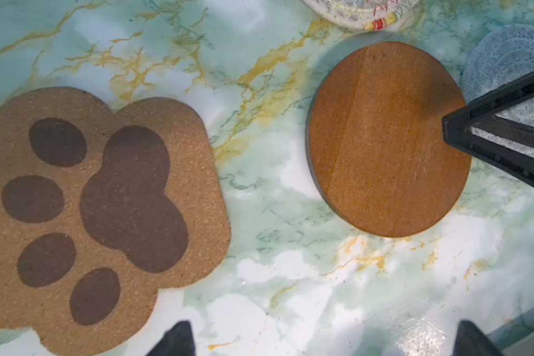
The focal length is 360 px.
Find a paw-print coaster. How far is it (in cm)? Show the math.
Pixel: (82, 218)
Endpoints: (42, 89), (107, 349)
Apparent span = √((107 - 42)² + (349 - 89)²) = 268 px
Real span ≈ 12.1 cm
Depth = focal length · real span / apparent span = 360 · 12.1 / 268 = 16.3 cm
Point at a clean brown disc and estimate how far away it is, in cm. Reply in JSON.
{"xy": [390, 174], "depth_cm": 21.3}
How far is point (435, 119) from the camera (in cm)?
22.4
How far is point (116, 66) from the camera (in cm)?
18.3
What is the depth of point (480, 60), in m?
0.246
